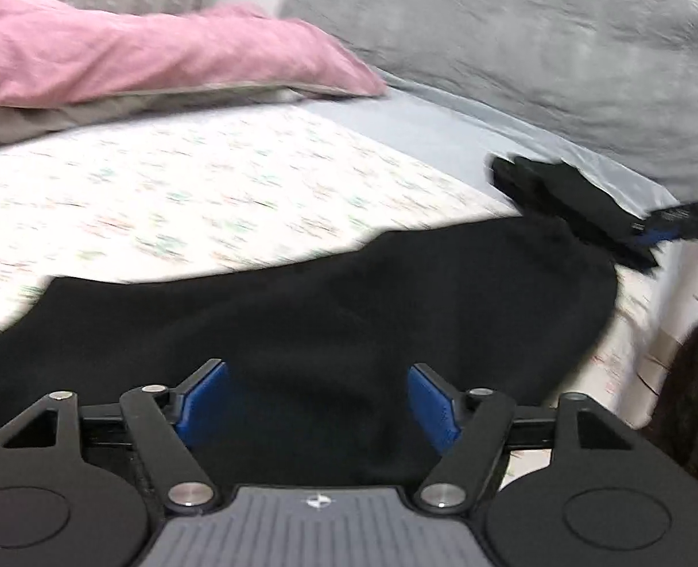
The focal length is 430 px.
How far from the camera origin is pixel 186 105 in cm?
76.5

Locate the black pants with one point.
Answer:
(309,304)

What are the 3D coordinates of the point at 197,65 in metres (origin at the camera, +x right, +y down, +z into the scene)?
(-0.291, -0.428, 0.723)

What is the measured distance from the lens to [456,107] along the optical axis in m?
1.159

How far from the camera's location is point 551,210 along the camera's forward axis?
1.804 feet

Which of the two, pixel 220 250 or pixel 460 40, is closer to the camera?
pixel 220 250

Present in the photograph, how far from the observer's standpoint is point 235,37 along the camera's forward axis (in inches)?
31.65

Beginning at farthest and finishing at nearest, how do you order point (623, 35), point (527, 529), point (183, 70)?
point (623, 35), point (183, 70), point (527, 529)

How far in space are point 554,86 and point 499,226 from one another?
2.560 feet

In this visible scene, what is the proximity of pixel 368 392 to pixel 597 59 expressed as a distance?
1.108 m

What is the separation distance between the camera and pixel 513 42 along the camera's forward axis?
102.6 centimetres

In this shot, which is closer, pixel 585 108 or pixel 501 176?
pixel 501 176

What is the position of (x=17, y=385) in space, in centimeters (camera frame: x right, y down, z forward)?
(-19.3, 6.2, 19.2)

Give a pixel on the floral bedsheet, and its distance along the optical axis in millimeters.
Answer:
(171, 189), 460 millimeters

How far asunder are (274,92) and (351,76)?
0.905ft

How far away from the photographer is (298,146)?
67.0 cm

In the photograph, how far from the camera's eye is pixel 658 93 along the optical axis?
0.795m

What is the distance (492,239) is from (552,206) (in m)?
0.169

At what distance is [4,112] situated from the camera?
18.82 inches
